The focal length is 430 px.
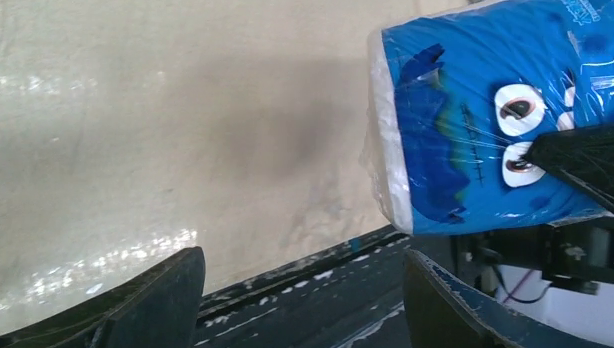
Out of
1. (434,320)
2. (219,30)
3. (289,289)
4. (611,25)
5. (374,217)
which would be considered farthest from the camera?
(374,217)

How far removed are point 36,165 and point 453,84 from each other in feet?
0.581

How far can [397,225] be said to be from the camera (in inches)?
7.85

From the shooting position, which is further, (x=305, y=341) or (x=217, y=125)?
(x=305, y=341)

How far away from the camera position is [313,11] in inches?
11.85

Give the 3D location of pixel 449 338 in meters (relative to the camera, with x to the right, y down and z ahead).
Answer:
(0.031, 0.035, 0.090)

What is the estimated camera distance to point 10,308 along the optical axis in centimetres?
18.0

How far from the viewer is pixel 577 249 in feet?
1.380

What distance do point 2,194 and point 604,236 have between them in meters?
0.481

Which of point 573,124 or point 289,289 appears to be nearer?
point 573,124

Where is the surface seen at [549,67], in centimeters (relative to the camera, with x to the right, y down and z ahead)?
(9.3, -4.1, 16.3)

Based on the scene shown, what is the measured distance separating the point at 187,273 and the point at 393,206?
101 mm

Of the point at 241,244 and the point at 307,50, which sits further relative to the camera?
the point at 307,50

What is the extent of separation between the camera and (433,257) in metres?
0.430

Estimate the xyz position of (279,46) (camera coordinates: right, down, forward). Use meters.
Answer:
(-0.018, -0.082, 0.280)

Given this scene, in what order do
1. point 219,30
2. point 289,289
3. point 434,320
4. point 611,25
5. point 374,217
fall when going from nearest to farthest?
point 434,320 < point 611,25 < point 219,30 < point 289,289 < point 374,217

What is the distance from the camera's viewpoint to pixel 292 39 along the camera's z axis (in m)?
0.289

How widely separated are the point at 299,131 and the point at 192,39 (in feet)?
0.307

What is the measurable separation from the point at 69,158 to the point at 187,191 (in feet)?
0.201

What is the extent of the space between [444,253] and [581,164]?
299mm

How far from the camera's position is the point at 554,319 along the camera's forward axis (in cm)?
74.5

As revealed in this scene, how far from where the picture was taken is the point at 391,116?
18.3 cm

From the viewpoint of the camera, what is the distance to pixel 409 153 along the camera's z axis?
7.19 inches
